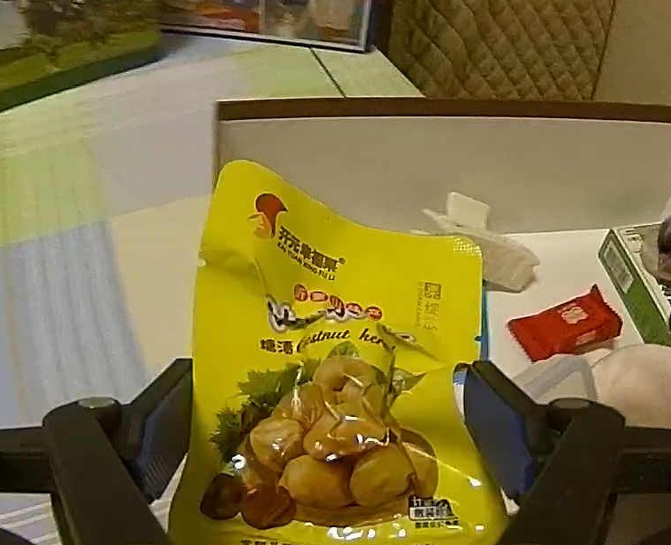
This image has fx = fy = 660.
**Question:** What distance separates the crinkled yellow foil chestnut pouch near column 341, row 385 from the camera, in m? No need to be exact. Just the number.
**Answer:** 0.15

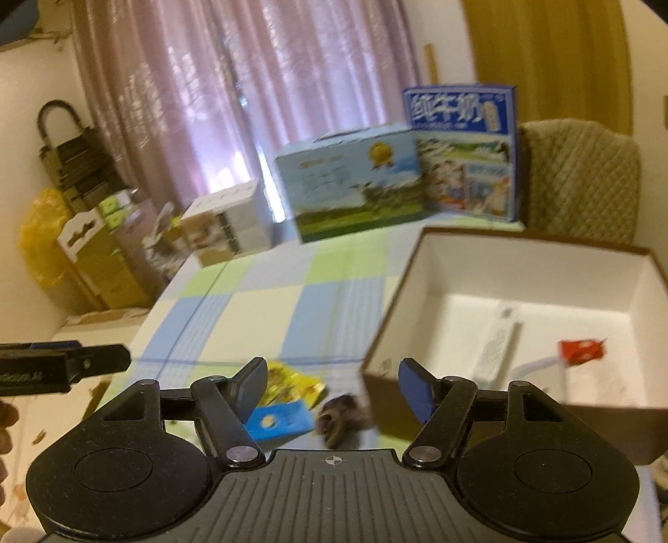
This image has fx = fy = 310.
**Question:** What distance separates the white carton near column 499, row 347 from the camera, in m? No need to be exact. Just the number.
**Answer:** 0.31

